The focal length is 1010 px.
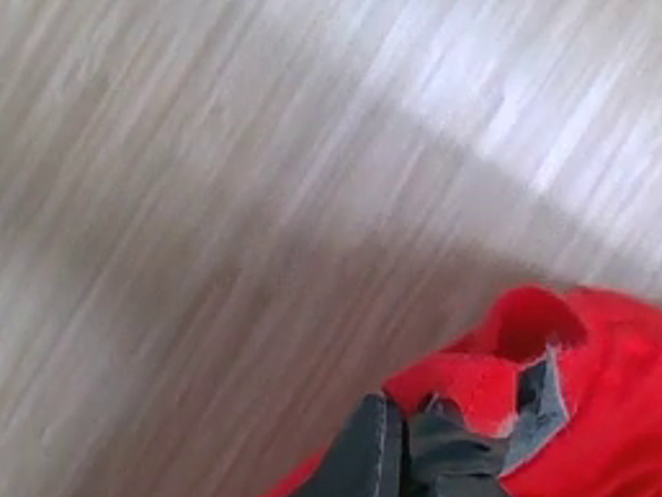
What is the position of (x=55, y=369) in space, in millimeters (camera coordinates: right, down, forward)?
(-82, 37, 311)

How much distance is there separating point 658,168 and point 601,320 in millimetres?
55

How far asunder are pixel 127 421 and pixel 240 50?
118mm

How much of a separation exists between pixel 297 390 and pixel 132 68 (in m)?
0.11

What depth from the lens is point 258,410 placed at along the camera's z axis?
1.047 ft

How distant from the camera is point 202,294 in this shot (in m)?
0.31

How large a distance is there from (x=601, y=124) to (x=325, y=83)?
8.8cm

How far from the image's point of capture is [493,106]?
1.019ft

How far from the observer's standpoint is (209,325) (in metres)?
0.31

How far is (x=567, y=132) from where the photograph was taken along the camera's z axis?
314 millimetres

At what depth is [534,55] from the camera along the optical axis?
0.31m

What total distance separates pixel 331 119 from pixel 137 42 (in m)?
0.06

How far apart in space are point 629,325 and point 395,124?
0.314 ft

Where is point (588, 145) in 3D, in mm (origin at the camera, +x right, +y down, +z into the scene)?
(82, -33, 316)

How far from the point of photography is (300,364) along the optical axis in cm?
31.8

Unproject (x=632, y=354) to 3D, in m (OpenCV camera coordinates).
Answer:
(0.093, 0.032, 0.301)

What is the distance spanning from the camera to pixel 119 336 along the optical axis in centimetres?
31.1

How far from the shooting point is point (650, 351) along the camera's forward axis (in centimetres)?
30.3
